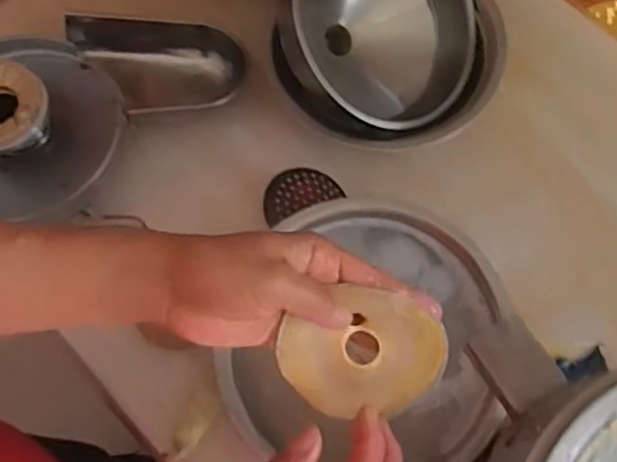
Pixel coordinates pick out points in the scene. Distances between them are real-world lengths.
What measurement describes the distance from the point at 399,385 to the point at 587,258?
563 mm

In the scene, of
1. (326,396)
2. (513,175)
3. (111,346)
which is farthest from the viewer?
(513,175)

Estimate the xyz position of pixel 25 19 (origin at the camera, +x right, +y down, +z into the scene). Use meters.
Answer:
(-0.388, -0.293, 0.976)

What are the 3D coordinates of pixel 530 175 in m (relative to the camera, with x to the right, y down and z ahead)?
(0.313, -0.078, 0.939)

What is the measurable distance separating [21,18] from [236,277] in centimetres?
77.5

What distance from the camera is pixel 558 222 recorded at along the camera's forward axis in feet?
2.986

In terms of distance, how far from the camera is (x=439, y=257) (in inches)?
30.01

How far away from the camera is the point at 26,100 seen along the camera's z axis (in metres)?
0.784

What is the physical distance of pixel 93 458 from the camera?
1094 mm

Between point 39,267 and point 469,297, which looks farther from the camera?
point 469,297

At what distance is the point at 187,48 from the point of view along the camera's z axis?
892mm

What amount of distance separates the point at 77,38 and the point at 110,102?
96 mm

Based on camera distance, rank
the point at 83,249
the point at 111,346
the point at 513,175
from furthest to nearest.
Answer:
the point at 513,175
the point at 111,346
the point at 83,249

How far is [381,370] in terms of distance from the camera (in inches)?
16.34

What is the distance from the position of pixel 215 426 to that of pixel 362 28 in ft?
1.663

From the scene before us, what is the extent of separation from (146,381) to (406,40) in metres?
0.508

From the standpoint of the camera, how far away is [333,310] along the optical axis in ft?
1.258

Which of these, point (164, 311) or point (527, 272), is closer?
point (164, 311)

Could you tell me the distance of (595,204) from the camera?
90.2 cm

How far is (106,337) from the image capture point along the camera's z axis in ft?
2.676

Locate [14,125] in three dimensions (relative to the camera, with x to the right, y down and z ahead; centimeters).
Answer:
(-31.4, -11.4, 76.7)

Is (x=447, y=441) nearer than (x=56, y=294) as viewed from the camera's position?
No

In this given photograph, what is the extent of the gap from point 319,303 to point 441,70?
1.760 feet
